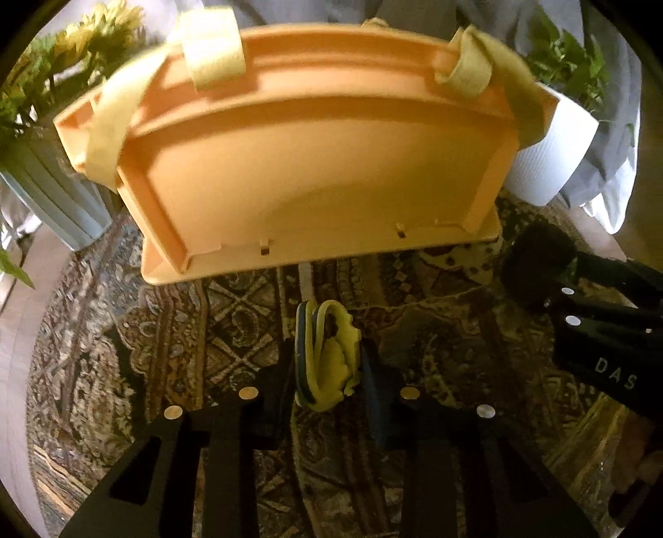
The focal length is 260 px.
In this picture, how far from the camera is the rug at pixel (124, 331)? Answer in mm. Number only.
139
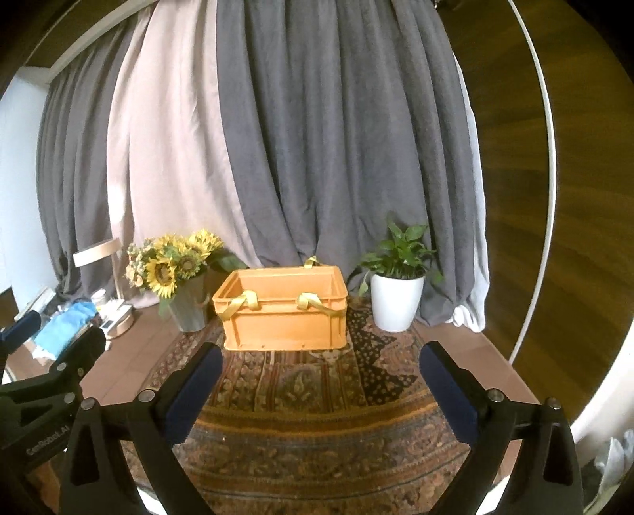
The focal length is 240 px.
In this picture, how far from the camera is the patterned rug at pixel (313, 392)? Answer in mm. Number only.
430
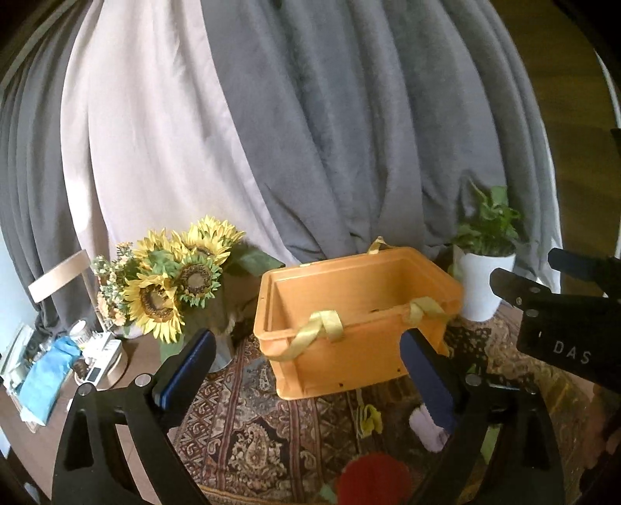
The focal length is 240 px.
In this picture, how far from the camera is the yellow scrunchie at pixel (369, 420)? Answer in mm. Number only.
272
